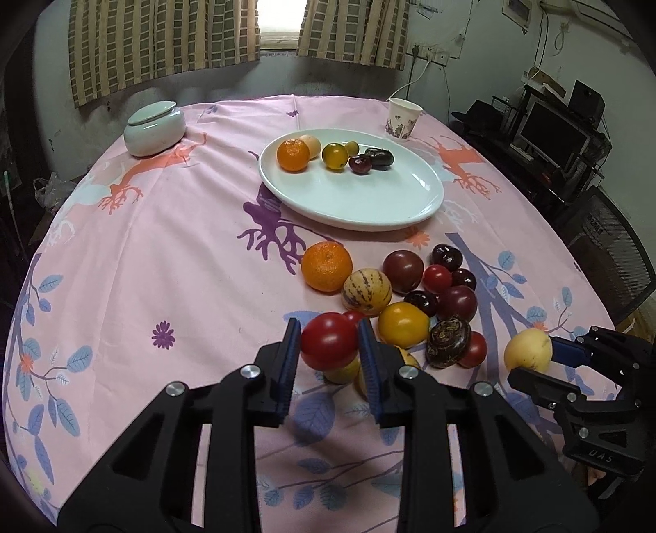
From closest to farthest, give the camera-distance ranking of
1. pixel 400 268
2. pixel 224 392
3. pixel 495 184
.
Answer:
pixel 224 392 → pixel 400 268 → pixel 495 184

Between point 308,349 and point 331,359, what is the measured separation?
0.041 ft

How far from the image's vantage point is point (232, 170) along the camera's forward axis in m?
0.337

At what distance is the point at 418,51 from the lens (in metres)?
0.856

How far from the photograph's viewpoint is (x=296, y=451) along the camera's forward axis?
0.449 ft

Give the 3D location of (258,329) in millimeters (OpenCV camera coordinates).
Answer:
(-57, 57, 197)

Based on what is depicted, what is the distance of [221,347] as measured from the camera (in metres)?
0.181

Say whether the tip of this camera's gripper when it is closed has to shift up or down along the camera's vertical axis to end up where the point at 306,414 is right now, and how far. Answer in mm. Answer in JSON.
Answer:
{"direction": "down", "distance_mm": 76}

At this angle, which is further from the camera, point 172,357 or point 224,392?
point 172,357

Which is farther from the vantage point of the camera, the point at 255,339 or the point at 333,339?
the point at 255,339

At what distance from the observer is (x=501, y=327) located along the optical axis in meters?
0.217

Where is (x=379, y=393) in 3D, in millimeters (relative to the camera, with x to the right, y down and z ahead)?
(17, 43, 72)

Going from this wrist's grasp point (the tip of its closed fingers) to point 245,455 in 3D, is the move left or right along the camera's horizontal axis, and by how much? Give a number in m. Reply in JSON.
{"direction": "left", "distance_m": 0.020}

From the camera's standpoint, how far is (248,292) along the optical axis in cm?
21.9

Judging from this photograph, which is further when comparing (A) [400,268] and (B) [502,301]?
(B) [502,301]

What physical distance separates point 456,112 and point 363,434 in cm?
148.9

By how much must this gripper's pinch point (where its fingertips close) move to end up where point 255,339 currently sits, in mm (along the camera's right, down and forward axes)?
(-58, 30, 60)

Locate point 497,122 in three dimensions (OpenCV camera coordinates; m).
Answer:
(0.872, -0.704, 0.933)

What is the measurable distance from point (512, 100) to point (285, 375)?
170.8cm

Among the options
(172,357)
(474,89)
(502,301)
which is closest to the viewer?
(172,357)

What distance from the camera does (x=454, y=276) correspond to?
0.232m

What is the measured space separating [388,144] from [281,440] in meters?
0.436

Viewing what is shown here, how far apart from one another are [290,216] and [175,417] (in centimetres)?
25.3

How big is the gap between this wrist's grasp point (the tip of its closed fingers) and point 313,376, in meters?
0.071

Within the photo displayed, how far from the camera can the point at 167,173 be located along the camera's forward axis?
330mm

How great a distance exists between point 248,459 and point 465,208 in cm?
39.9

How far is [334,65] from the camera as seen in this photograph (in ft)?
2.905
